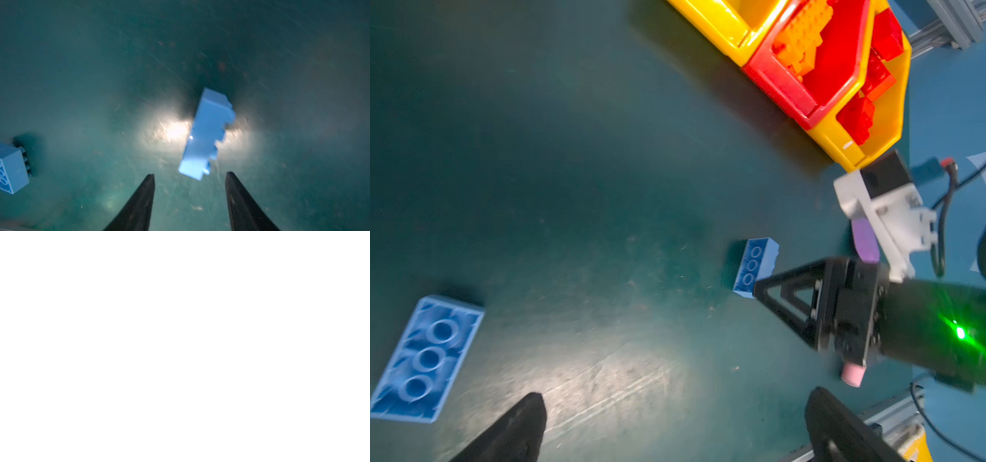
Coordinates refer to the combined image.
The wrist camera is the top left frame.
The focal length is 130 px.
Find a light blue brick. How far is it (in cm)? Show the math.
Position in the image: (206, 132)
Opposite edges: (190, 129), (222, 141)
Size in the image = √((222 - 190)² + (141 - 129)²) = 34 px
Real size ≈ 2.4 cm
Depth = focal length · real size / size in the image = 130 · 2.4 / 34 = 9.2 cm
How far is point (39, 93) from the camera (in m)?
0.149
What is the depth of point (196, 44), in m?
0.105
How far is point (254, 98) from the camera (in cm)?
11.1
